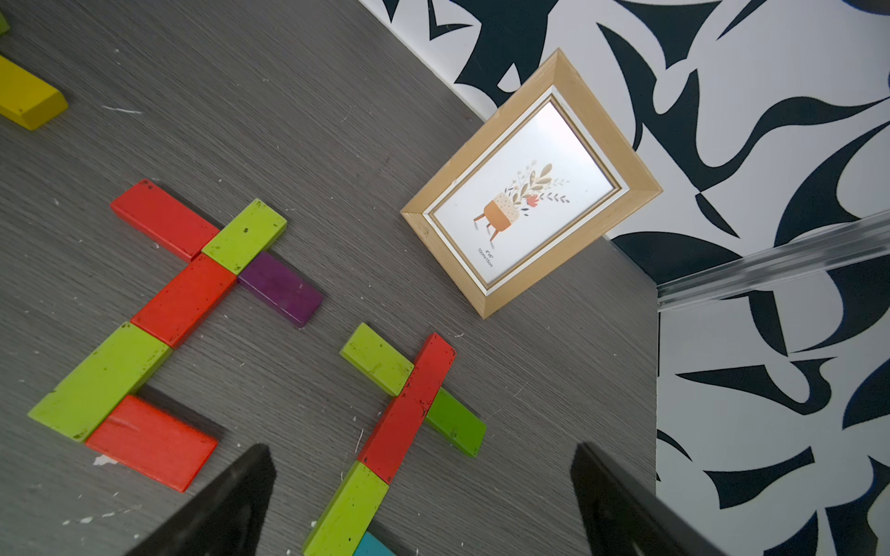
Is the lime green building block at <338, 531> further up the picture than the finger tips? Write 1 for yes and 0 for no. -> 0
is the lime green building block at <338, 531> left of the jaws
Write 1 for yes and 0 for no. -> 1
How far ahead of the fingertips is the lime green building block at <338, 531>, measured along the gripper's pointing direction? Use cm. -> 5.6
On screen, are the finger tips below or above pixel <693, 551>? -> above
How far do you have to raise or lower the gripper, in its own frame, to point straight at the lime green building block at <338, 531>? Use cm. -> down: 15.0
